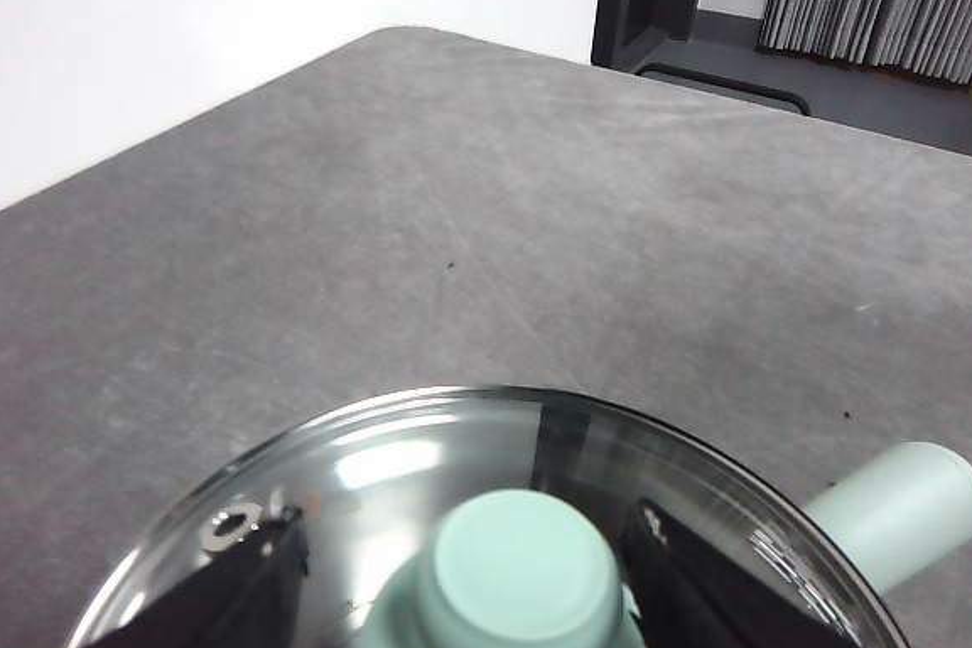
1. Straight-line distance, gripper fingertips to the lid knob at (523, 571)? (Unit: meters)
0.016 m away.
